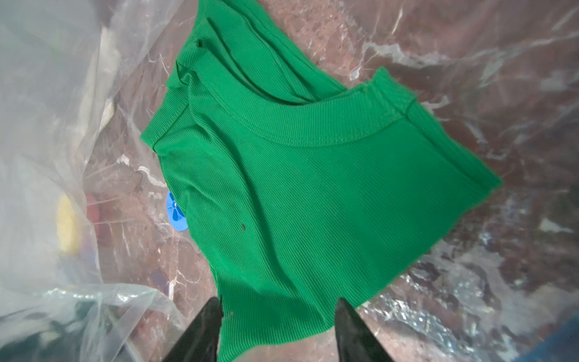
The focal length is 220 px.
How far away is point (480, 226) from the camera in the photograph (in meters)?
0.117

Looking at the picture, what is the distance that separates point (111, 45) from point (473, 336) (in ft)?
1.783

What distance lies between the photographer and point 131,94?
1.032 feet

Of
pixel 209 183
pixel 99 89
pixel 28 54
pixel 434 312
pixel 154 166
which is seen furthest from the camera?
pixel 28 54

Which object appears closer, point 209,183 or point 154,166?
point 209,183

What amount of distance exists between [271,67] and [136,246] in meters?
0.299

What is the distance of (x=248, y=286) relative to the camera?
0.548 ft

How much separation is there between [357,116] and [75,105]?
0.643 m

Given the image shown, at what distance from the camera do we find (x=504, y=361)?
111mm

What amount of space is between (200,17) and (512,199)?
26.6 cm

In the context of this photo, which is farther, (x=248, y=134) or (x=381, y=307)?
(x=248, y=134)

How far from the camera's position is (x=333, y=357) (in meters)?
0.152

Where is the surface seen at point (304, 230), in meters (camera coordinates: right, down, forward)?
(0.009, 0.032, 0.147)

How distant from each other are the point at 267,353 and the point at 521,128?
0.706 feet

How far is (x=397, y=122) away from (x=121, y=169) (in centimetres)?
38.5

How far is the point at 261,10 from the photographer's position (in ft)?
0.590

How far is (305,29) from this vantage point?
0.556 feet

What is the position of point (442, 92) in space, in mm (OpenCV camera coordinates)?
(84, -46, 126)

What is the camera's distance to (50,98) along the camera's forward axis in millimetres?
433

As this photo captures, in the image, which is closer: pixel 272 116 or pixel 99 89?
pixel 272 116

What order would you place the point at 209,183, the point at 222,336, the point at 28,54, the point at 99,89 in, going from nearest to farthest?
the point at 222,336 < the point at 209,183 < the point at 99,89 < the point at 28,54

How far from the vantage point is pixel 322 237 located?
0.462 ft

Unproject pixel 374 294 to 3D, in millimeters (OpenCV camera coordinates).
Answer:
(49, 62, 130)
